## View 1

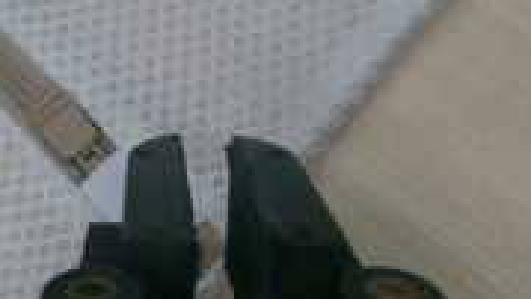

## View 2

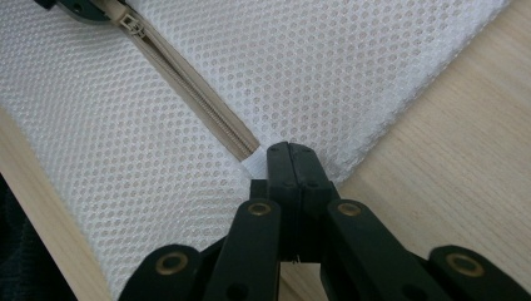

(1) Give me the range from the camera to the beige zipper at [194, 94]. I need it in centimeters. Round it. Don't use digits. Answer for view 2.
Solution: Thirteen centimetres.
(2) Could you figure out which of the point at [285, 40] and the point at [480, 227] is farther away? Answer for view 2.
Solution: The point at [285, 40].
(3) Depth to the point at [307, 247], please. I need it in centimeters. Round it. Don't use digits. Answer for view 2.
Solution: Eight centimetres.
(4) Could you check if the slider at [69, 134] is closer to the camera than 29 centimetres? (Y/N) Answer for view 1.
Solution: Y.
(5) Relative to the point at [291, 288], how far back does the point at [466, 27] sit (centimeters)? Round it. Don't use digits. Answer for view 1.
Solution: Eight centimetres.
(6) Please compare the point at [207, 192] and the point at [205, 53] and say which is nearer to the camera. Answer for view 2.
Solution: The point at [207, 192].
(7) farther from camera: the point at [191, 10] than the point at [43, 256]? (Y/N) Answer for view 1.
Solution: Y.
